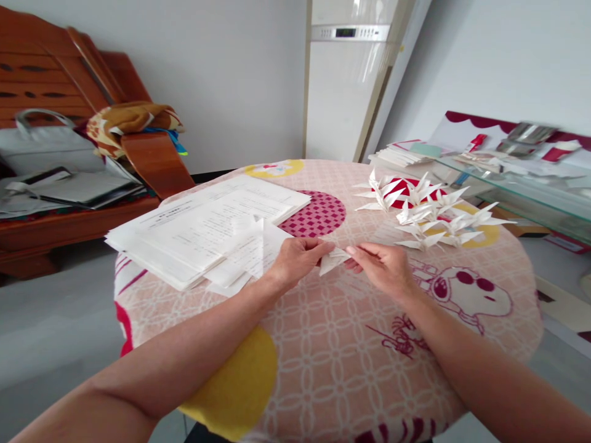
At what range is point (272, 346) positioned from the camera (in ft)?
0.818

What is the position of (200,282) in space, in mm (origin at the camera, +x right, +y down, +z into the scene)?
(-156, 135, 332)

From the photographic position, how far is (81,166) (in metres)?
0.940

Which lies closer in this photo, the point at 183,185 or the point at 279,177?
the point at 279,177

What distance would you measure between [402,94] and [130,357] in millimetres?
1696

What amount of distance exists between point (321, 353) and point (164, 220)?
0.447 metres

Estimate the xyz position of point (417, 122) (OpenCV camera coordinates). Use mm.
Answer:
(755, -809, 1165)

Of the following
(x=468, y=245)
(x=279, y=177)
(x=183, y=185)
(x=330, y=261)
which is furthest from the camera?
(x=183, y=185)

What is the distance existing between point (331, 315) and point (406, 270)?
0.469ft

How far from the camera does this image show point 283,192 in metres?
0.549

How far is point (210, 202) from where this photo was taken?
508 millimetres

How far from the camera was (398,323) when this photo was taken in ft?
0.869

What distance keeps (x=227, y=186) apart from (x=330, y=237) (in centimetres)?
35.4

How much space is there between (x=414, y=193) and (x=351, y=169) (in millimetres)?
283

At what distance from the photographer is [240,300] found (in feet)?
0.794

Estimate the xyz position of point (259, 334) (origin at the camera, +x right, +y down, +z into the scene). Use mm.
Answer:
(-49, 206, 263)

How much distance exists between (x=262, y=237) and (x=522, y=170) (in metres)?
0.939

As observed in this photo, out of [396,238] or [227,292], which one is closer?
[227,292]

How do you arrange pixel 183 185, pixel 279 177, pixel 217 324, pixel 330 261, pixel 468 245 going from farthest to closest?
pixel 183 185 → pixel 279 177 → pixel 468 245 → pixel 330 261 → pixel 217 324

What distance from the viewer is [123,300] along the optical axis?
322 mm

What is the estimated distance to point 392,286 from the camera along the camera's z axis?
23.2 cm

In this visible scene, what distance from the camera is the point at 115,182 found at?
839 mm

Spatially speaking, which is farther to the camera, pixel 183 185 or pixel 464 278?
pixel 183 185
